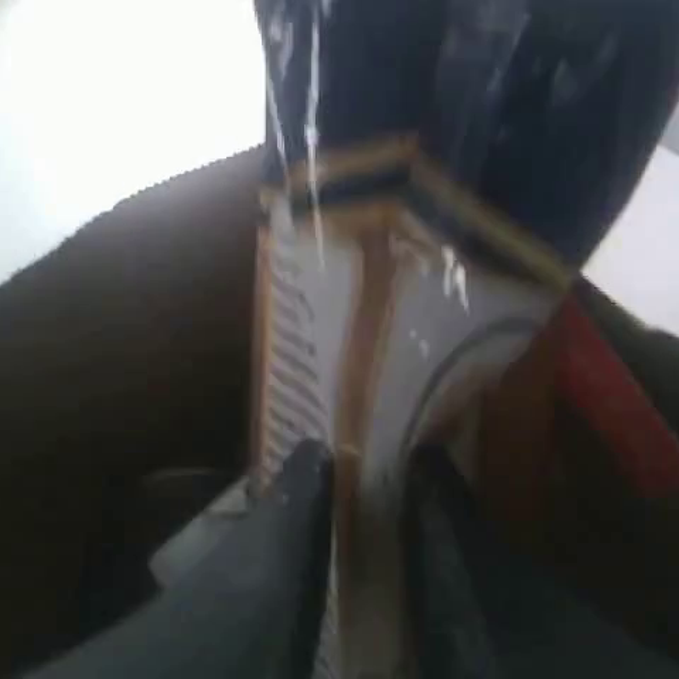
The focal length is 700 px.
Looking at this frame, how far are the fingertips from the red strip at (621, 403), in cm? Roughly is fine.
5 centimeters.

